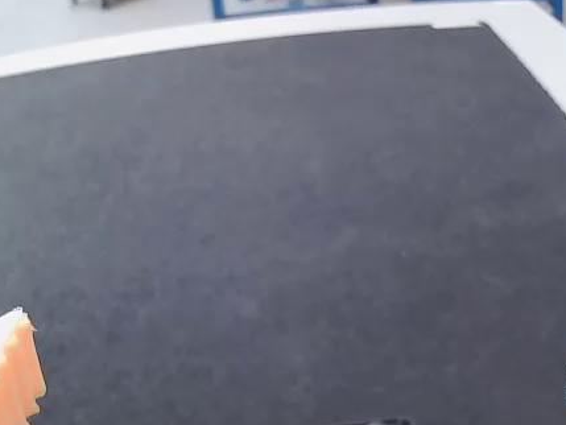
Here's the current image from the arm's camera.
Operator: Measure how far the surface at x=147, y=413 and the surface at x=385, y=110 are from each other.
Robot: approx. 413 mm
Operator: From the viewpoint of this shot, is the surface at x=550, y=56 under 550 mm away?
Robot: no
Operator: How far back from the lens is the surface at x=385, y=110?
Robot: approx. 683 mm
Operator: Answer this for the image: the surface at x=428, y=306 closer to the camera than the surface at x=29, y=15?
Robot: yes
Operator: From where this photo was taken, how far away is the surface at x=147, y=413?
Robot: approx. 366 mm
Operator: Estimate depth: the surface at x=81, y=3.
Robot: approx. 4233 mm
